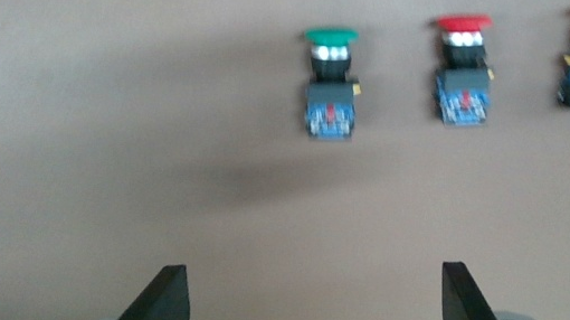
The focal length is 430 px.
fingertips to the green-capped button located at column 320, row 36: 17.6 cm.
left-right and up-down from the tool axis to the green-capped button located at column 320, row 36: 0.4 cm left, 9.7 cm up.
